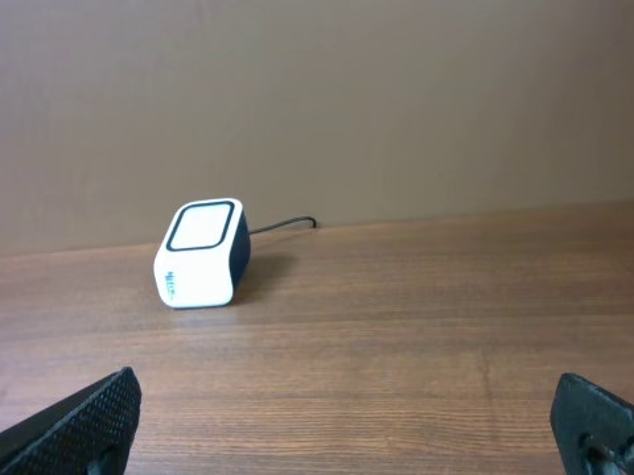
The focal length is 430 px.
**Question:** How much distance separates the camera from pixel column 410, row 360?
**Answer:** 36.5 centimeters.

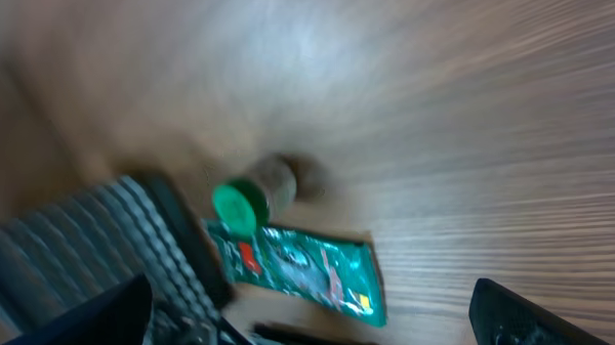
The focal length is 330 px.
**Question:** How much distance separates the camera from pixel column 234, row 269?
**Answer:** 58.2 centimeters.

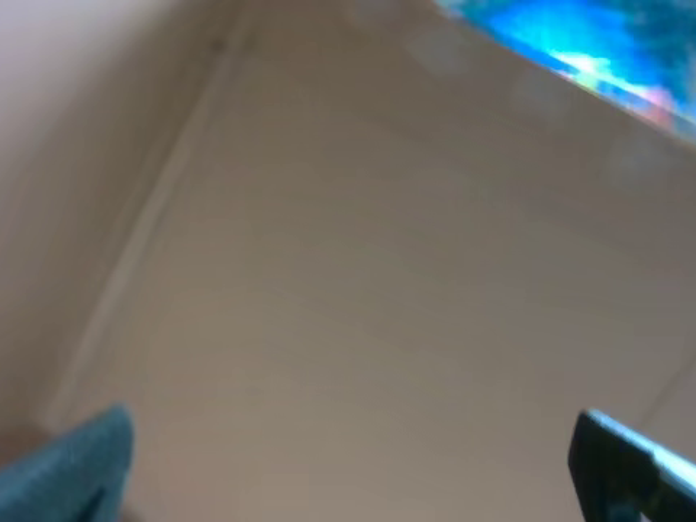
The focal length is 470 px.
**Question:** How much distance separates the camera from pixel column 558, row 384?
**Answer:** 56.1 centimeters.

